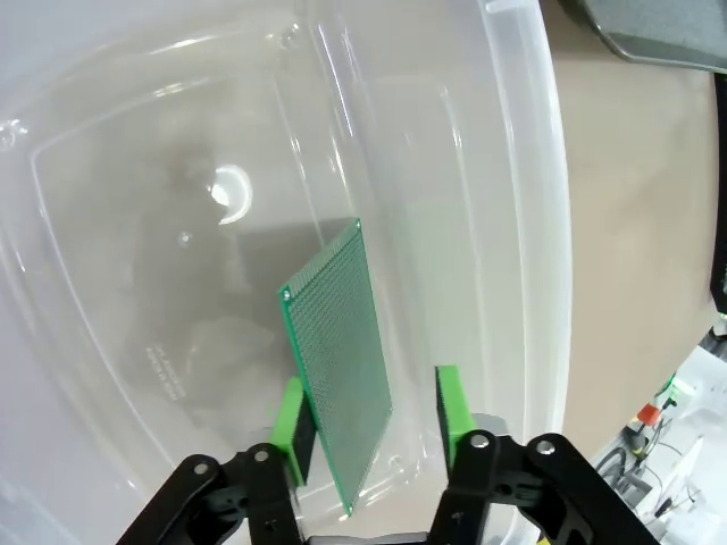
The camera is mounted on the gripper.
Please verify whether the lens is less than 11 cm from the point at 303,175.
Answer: No.
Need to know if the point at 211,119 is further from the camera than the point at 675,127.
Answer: No.
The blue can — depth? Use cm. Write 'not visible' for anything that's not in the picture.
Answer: not visible
